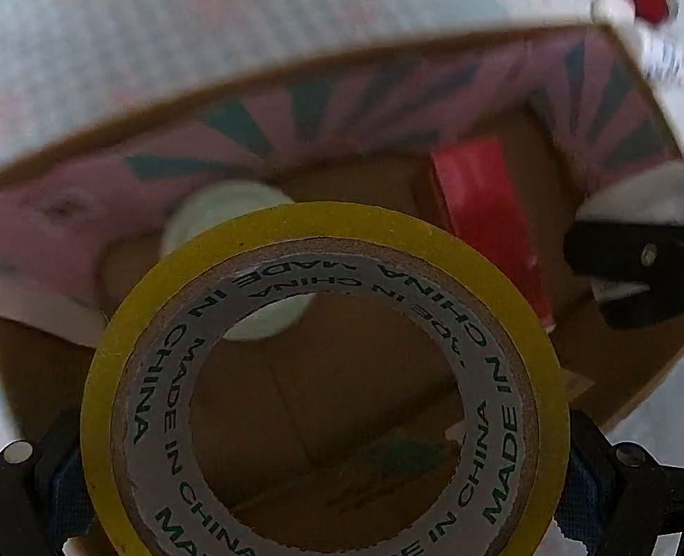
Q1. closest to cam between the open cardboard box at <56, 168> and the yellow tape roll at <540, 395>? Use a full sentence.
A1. Between the open cardboard box at <56, 168> and the yellow tape roll at <540, 395>, the one more in the foreground is the yellow tape roll.

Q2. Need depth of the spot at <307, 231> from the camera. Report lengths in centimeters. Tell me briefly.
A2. The depth of the spot at <307, 231> is 8.2cm.

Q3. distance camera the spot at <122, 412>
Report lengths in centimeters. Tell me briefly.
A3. The spot at <122, 412> is at a depth of 7.7cm.

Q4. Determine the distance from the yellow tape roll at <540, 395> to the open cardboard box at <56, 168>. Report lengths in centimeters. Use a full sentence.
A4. A straight line from the yellow tape roll at <540, 395> to the open cardboard box at <56, 168> would be 15.8cm long.

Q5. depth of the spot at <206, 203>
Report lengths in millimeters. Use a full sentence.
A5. The distance between the lens and the spot at <206, 203> is 178mm.

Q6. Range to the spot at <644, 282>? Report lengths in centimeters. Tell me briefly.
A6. The depth of the spot at <644, 282> is 10.4cm.

